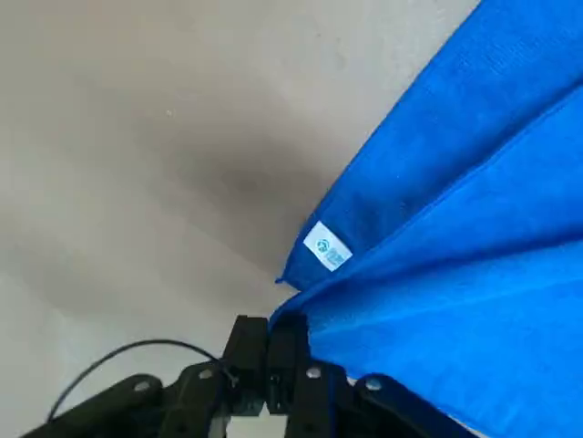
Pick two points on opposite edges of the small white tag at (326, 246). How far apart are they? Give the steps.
True span: about 2.2 cm
Endpoints: (316, 257), (336, 236)
Span in the image = sqrt((336 - 316)^2 + (257 - 236)^2) = 29 px
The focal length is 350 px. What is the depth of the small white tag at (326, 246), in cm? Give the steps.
Distance = focal length * true span / span in the image = 350 * 2.2 / 29 = 26.6 cm
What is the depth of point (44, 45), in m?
0.249
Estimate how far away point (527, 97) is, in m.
0.213
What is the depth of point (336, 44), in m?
0.221
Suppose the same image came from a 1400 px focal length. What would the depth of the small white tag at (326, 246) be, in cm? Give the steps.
Distance = focal length * true span / span in the image = 1400 * 2.2 / 29 = 106.2 cm
